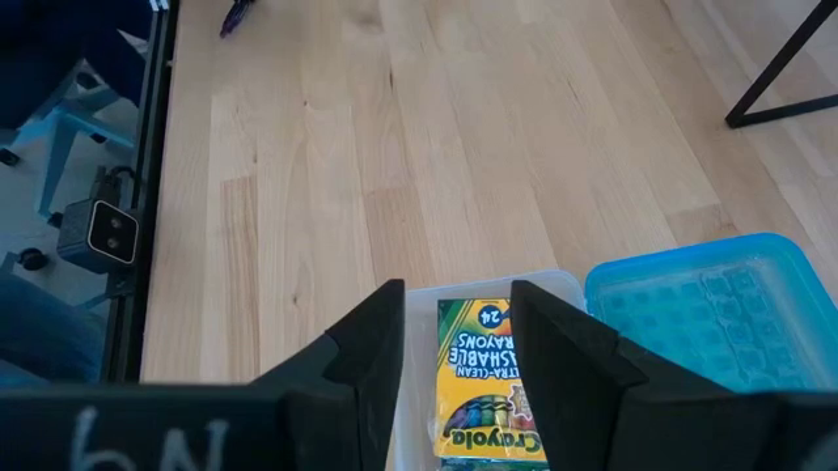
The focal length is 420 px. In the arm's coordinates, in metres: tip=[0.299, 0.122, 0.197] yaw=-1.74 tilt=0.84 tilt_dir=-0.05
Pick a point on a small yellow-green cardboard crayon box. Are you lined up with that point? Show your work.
Small yellow-green cardboard crayon box: at (483, 380)
Spot straight below the gripper: (468, 392)
Error right in the image ≈ 0.010 m
Error up in the image ≈ 0.008 m
Image right, in the arm's axes = (cos(yaw), sin(yaw)) = (cos(-1.74), sin(-1.74)) = (-0.168, -0.986)
Image up, in the arm's axes = (-sin(yaw), cos(yaw)) = (0.986, -0.168)
Move = error right * image right + error up * image up = 0.010 * (-0.168, -0.986) + 0.008 * (0.986, -0.168) = (0.006, -0.011) m
New position = tip + move = (0.299, 0.122) + (0.006, -0.011) = (0.305, 0.111) m
Distance to move = sqrt(0.006^2 + (-0.011)^2) = 0.013 m
Lined up (within 0.02 m)? 0.013 < 0.02, so yes
